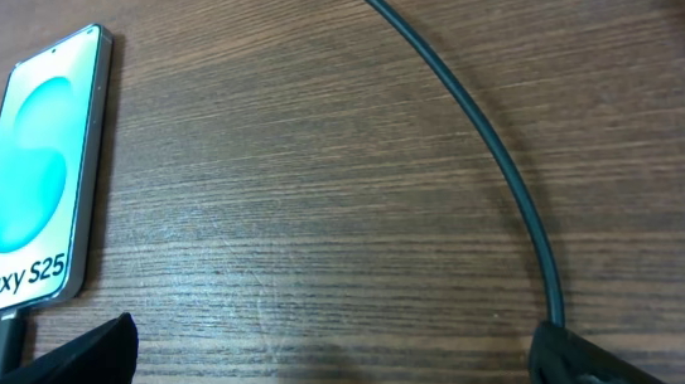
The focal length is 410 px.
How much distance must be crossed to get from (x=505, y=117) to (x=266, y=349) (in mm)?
104

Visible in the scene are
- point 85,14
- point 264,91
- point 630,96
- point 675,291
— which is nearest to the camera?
point 675,291

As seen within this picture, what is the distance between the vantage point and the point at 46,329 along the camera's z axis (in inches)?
6.17

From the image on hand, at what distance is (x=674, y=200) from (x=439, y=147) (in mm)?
62

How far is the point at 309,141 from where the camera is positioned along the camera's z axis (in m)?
0.150

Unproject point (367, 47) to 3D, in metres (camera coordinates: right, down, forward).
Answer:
(0.010, -0.056, 0.158)

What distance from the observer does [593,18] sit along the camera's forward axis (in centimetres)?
13.2

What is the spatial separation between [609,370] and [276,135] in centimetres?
12.3

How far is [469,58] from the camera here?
14.1cm

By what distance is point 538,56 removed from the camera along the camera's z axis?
0.438 feet

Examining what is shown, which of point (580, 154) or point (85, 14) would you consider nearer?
point (580, 154)

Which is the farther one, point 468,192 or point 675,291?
point 468,192

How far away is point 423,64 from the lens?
0.481ft

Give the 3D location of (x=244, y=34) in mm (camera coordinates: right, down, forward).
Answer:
(-45, -72, 184)

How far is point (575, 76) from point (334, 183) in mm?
83

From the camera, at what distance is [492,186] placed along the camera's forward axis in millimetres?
122

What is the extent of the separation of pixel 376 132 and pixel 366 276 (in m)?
0.050

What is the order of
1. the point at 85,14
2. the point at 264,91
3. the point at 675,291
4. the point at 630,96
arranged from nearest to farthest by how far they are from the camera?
the point at 675,291 → the point at 630,96 → the point at 264,91 → the point at 85,14

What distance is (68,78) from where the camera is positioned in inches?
7.95

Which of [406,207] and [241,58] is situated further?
[241,58]

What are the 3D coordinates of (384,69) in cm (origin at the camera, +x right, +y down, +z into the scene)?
(1.5, -4.5, 15.1)

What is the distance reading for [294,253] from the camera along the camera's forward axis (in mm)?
135

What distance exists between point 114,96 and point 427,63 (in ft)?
0.501
